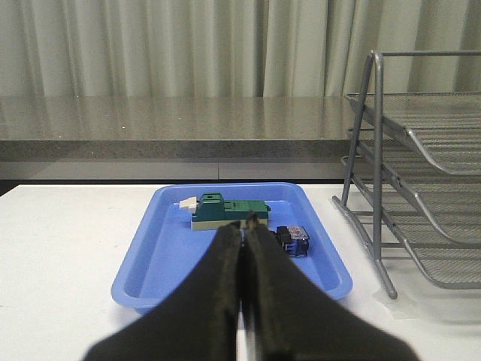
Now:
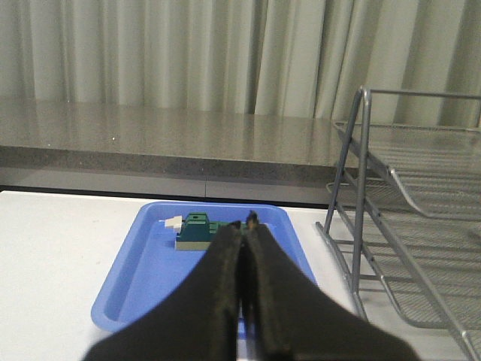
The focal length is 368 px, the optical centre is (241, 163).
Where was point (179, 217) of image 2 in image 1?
[194, 198]
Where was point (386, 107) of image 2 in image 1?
[399, 78]
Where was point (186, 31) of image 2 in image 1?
[188, 17]
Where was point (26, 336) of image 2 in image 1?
[48, 319]
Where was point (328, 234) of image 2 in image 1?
[346, 206]
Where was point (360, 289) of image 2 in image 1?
[383, 258]
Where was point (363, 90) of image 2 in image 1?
[374, 54]
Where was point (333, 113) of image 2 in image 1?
[343, 91]
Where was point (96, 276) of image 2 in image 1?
[115, 259]
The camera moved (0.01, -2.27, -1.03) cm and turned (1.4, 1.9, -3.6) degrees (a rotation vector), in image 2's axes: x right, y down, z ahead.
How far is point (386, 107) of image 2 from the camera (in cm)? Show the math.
Same point in image 1: (399, 78)
Lens distortion: small
Corrected for the turn = (399, 78) rotated by (-1.4, -1.9, 3.6) degrees = (389, 98)
Shift in y = 98 - 107 = -9 px, too small to triangulate
Depth by eye ≈ 127.6 cm
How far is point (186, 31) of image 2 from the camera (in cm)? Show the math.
Same point in image 1: (188, 17)
Lens distortion: small
Corrected for the turn = (188, 17) rotated by (-1.4, -1.9, 3.6) degrees = (185, 23)
Shift in y = 23 - 31 = -8 px, too small to triangulate
Depth by eye ≈ 123.3 cm
